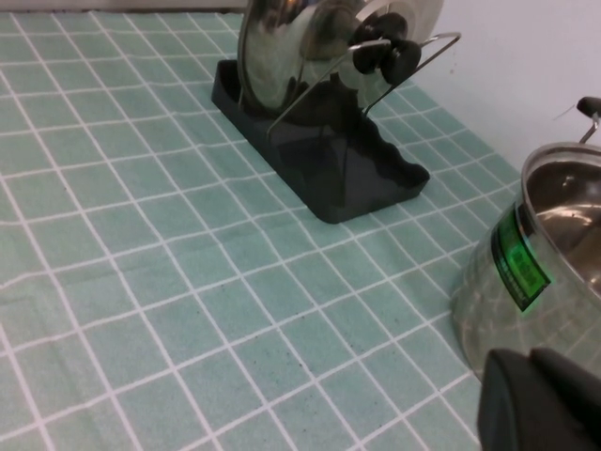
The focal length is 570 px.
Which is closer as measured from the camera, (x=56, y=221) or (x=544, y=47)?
(x=56, y=221)

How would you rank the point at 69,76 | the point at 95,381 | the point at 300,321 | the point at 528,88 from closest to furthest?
the point at 95,381 < the point at 300,321 < the point at 69,76 < the point at 528,88

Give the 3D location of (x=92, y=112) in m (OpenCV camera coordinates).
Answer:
(-0.185, -0.113, 0.515)

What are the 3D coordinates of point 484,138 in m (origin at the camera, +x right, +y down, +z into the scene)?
(0.235, -0.126, 0.727)

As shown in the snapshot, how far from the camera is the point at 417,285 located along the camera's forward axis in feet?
1.624

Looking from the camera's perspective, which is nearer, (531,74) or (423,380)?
(423,380)

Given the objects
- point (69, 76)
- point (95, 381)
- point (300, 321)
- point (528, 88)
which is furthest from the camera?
point (528, 88)

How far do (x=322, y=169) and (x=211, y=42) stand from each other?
0.737ft

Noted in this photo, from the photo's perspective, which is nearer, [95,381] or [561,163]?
[95,381]

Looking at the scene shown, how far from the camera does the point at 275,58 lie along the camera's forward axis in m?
0.514

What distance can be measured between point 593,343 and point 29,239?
0.379 meters

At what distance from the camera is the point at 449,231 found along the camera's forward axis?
566 millimetres

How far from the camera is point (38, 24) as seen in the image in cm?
58.4

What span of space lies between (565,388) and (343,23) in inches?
17.20

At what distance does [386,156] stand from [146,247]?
0.986ft

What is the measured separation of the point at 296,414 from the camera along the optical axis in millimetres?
370

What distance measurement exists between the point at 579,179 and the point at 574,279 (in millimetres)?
168

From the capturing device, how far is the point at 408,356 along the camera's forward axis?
17.15 inches

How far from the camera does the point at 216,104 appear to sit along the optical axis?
0.584 m

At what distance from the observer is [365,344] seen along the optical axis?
0.430 metres

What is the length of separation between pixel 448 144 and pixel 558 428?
64.0 centimetres

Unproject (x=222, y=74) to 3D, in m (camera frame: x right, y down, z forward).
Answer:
(-0.077, -0.165, 0.577)

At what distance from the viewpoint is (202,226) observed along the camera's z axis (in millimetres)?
459
